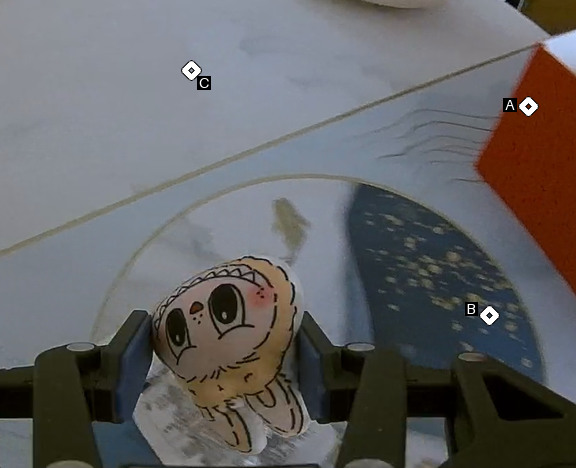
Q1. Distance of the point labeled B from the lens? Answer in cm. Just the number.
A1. 28

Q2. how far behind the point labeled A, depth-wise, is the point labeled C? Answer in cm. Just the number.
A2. 7

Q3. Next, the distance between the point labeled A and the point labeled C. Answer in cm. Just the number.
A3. 23

